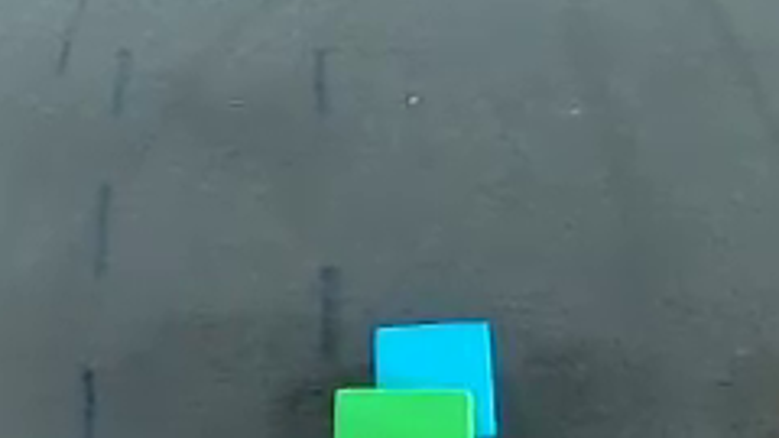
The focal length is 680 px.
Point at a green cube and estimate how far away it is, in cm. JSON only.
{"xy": [397, 433], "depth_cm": 14.0}
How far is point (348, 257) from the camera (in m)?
0.219
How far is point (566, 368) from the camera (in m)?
0.202
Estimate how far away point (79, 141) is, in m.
0.243
